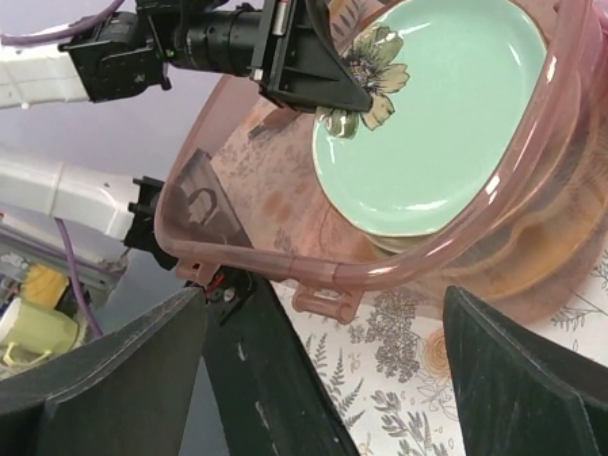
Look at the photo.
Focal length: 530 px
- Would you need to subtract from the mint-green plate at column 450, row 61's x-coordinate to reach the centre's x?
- yes
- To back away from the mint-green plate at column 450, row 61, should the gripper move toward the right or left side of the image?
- left
